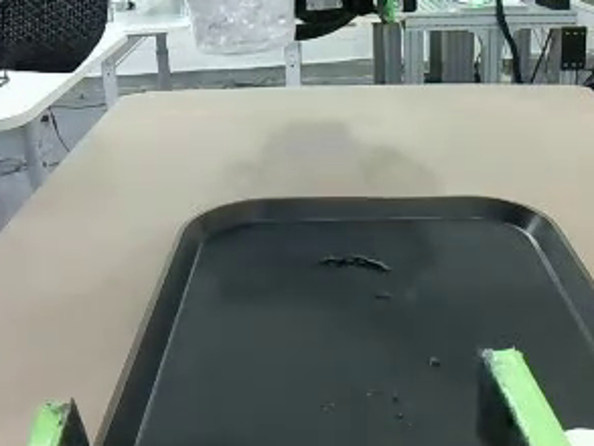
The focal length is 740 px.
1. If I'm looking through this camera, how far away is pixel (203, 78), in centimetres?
393.1
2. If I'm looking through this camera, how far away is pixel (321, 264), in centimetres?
48.7
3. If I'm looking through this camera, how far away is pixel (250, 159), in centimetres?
66.8
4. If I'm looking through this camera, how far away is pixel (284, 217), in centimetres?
55.0
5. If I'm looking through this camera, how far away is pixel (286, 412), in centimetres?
35.5
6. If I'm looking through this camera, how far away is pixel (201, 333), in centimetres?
41.9
